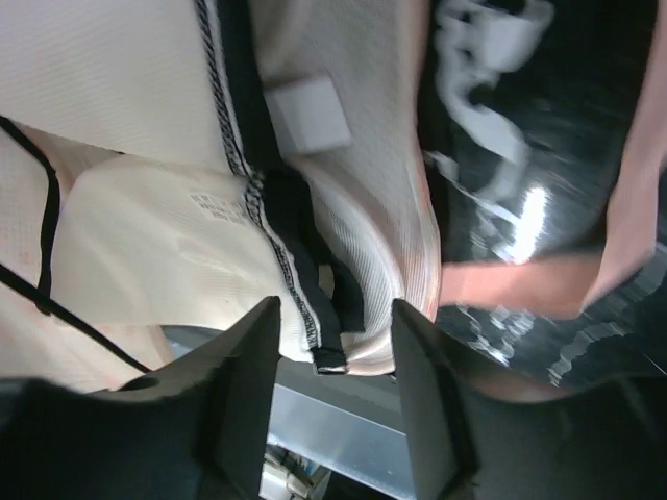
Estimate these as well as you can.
My fingers vs the thin black strap at <52, 208>: how far apart, left to right? left: 14.3 centimeters
Tool tip moves 20 centimeters along its heading. Still short of the thin black strap at <52, 208> afterwards? no
